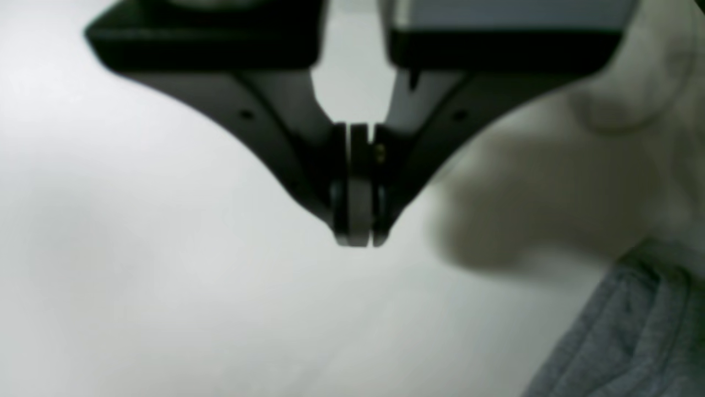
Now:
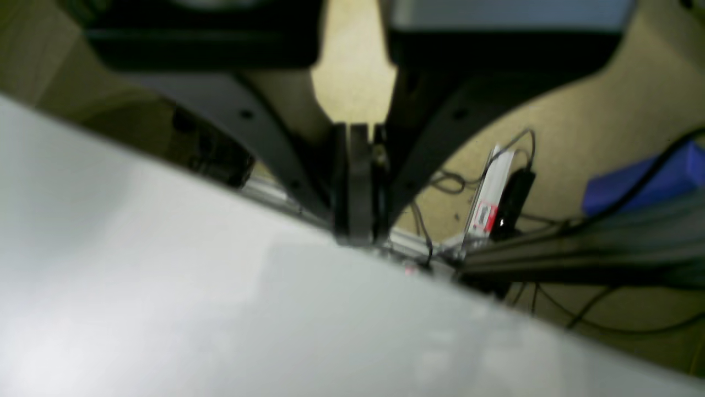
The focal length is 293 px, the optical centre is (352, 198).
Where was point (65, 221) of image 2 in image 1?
out of view
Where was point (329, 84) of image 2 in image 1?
out of view
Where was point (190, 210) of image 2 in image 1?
out of view
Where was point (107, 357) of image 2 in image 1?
out of view
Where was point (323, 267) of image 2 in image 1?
out of view
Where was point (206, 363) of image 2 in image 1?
out of view
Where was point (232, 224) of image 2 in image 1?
out of view
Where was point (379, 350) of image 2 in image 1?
out of view
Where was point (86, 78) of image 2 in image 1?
out of view
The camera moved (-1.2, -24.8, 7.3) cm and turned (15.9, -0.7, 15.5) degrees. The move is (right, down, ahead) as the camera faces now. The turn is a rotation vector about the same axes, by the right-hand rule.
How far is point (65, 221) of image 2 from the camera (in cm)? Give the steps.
Same point in image 1: out of view, so can't triangulate
Depth ≈ 16.7 cm
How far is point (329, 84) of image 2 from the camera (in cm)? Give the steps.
Same point in image 1: out of view, so can't triangulate
Depth ≈ 99.8 cm
